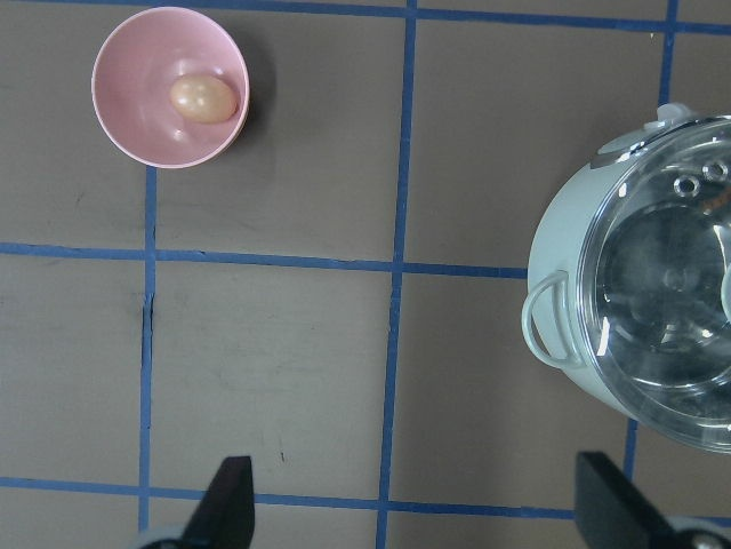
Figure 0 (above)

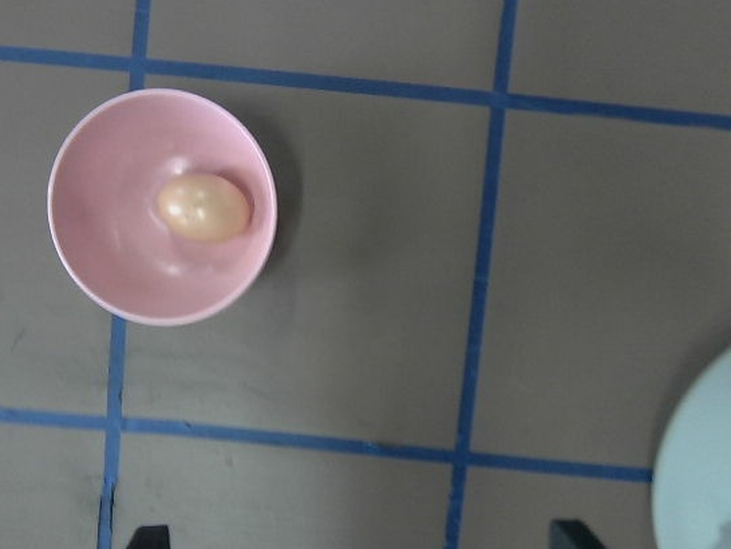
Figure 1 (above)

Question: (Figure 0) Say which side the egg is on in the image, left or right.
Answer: left

